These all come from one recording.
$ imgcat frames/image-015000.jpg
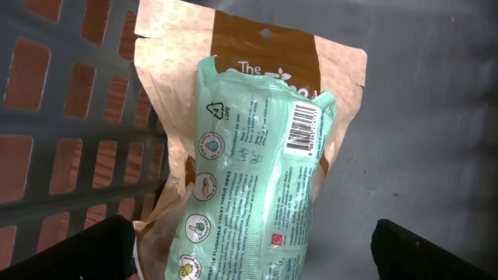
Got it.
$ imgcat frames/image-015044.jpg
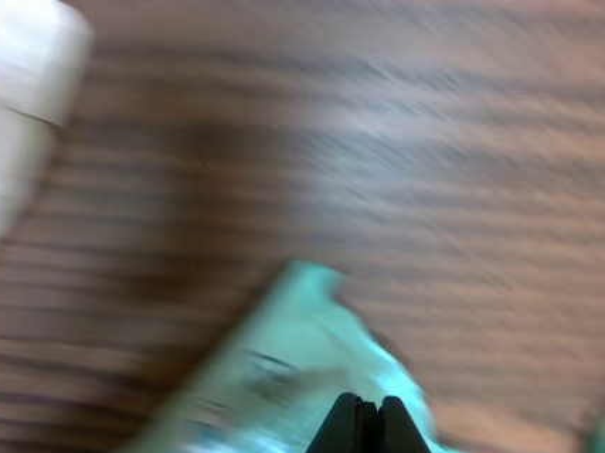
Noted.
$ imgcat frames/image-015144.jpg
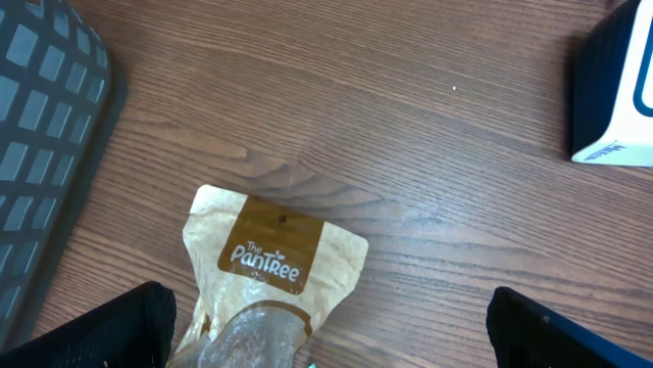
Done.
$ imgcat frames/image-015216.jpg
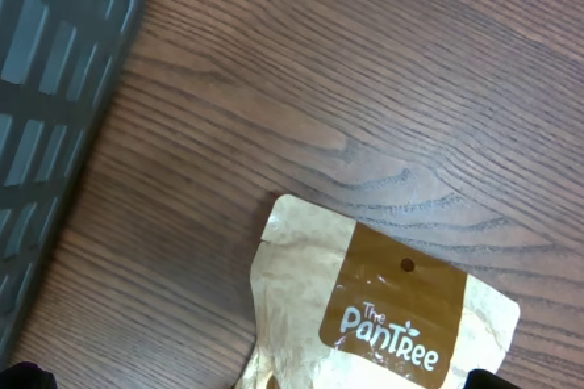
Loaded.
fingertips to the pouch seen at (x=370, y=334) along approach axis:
9.6 cm
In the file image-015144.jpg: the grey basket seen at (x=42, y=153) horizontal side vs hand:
left
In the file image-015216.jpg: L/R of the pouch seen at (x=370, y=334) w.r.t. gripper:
right
